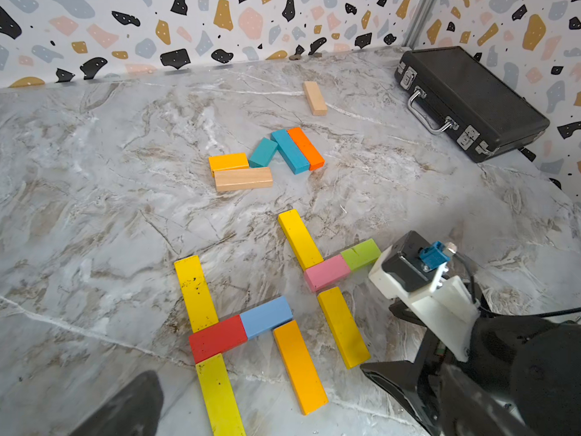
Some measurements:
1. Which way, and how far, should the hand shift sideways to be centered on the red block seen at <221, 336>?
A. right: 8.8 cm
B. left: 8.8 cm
B. left: 8.8 cm
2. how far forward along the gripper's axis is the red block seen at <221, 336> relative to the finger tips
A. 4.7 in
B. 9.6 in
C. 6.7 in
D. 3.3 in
C. 6.7 in
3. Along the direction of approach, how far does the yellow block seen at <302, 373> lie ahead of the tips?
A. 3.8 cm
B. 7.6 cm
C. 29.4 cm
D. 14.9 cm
D. 14.9 cm
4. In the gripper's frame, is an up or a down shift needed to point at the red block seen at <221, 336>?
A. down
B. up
A. down
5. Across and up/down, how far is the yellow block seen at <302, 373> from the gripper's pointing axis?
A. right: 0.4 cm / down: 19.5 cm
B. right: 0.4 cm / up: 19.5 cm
A. right: 0.4 cm / down: 19.5 cm
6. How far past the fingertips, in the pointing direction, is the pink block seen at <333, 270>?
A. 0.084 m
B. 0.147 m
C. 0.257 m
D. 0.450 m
C. 0.257 m
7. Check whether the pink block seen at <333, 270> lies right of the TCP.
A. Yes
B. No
A. Yes
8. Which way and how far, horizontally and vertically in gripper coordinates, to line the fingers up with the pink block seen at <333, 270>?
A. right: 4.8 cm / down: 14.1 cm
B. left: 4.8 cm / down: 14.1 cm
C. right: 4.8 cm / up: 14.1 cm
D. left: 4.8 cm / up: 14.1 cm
A. right: 4.8 cm / down: 14.1 cm
